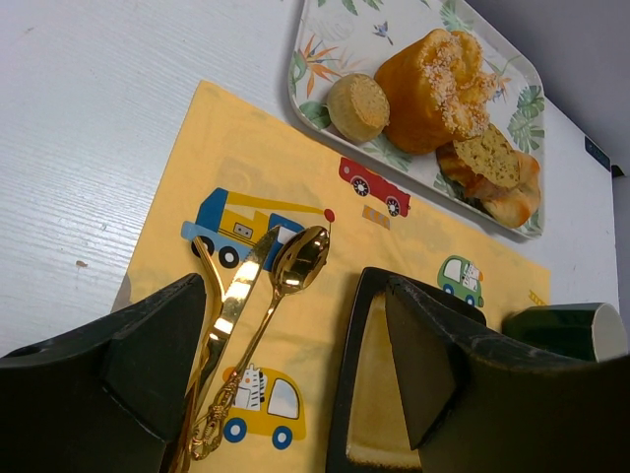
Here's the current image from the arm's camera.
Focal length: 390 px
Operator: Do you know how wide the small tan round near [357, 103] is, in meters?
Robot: 0.06m.
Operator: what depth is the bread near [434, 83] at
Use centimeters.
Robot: 36cm.
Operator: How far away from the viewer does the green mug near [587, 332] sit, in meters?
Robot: 0.41m.
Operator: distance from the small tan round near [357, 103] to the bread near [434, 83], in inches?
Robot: 3in.
